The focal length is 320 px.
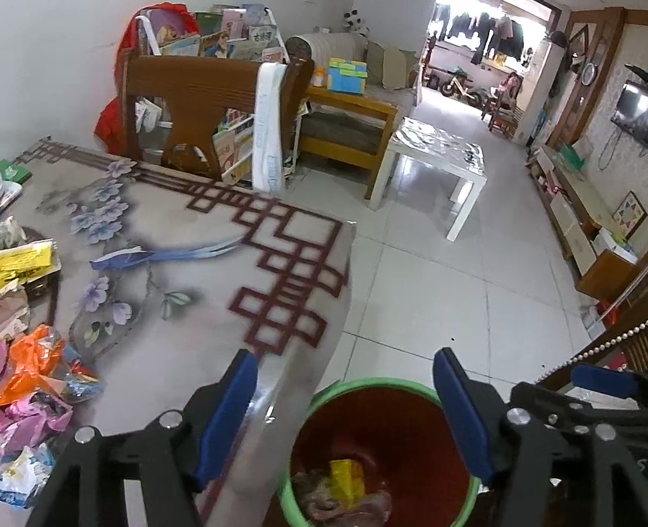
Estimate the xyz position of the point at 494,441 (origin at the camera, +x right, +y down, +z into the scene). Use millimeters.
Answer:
(42, 45, 64)

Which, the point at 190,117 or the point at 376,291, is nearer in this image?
the point at 190,117

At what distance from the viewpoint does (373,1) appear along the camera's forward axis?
251.3cm

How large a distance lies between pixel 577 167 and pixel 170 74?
3.466 metres

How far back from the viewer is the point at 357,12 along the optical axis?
2.626m

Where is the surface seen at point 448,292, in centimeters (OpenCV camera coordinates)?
(60.2, 13.9, 148.7)

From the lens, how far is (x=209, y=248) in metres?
0.402

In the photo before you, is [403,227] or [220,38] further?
[403,227]

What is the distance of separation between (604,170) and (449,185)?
158.6cm

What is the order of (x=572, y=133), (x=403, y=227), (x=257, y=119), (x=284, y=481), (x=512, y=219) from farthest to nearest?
(x=572, y=133)
(x=512, y=219)
(x=403, y=227)
(x=257, y=119)
(x=284, y=481)

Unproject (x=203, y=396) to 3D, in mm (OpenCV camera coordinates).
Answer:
(-37, 40, 87)

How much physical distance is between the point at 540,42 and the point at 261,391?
5300 mm

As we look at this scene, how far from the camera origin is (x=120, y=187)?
46.9 cm

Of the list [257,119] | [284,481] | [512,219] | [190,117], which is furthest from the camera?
[512,219]

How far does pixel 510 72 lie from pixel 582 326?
462.3 centimetres

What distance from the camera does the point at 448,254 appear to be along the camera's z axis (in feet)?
5.581

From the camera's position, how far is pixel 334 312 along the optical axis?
37.2 centimetres

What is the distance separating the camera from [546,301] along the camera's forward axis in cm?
156.8

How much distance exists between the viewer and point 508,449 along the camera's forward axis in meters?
0.061

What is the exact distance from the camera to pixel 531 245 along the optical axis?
195.9 centimetres

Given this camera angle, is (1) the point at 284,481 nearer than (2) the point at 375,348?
Yes

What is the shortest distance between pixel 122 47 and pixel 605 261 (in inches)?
104.78

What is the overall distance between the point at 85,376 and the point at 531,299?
6.372 feet
